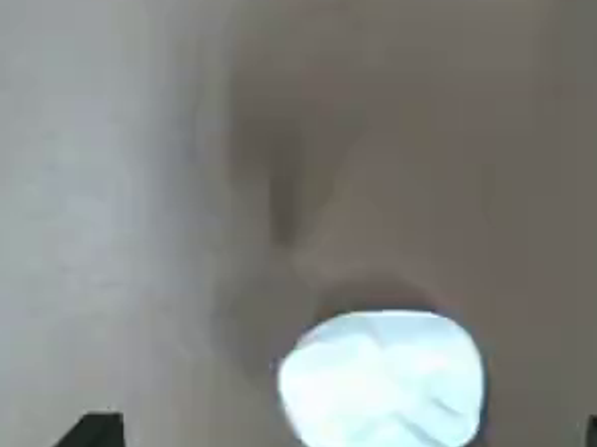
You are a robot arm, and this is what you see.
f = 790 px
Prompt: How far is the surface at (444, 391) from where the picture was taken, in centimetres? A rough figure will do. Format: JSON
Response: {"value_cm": 19}

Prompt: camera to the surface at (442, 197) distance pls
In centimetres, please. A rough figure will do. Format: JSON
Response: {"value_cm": 20}

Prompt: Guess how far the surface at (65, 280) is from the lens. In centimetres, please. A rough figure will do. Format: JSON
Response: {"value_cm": 21}

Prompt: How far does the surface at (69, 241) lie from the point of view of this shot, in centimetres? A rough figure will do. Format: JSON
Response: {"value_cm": 21}

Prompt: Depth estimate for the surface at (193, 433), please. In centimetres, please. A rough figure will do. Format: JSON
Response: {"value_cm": 22}

